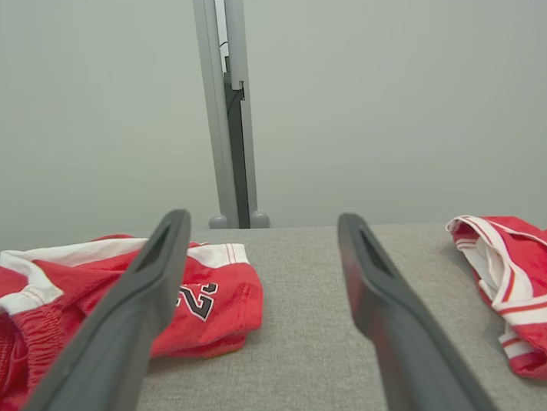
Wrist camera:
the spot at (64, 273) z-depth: 9.4 inches
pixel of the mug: no mug visible
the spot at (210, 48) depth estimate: 25.7 inches
